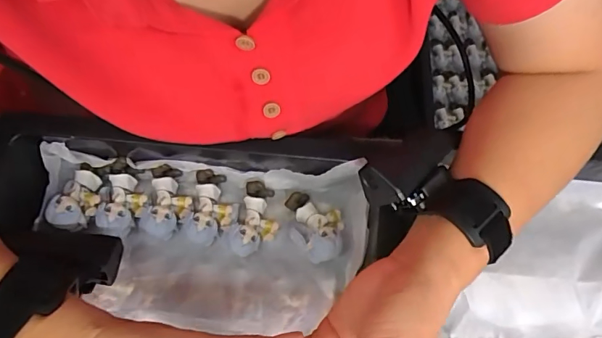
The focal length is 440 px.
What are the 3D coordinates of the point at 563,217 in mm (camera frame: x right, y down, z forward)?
(232, 43, 389)

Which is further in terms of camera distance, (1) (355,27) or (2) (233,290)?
(2) (233,290)

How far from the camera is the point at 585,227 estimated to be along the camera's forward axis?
1.270ft

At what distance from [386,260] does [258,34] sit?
6.26 inches

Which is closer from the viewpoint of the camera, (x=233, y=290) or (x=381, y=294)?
(x=381, y=294)

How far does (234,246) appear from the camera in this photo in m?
0.362

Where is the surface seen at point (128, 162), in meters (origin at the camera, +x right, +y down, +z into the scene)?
(-0.148, -0.006, 0.379)

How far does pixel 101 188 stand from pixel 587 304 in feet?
1.345

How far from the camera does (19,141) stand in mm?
334

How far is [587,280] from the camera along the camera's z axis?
0.353 m

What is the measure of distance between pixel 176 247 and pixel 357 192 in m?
0.164

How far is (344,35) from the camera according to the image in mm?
265

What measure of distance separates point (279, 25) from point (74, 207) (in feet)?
0.763

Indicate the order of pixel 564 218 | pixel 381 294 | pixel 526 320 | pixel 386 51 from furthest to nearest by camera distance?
pixel 564 218 > pixel 526 320 > pixel 386 51 > pixel 381 294

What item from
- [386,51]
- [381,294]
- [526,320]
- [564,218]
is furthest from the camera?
[564,218]

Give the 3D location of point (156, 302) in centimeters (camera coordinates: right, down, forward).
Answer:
(-12.2, 11.2, 37.1)

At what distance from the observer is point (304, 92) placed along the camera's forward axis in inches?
11.53

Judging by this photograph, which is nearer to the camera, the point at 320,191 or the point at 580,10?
the point at 580,10

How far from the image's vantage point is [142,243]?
382 millimetres

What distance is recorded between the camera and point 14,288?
0.262 m

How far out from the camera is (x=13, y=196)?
336 millimetres

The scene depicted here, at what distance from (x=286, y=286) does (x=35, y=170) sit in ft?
0.743
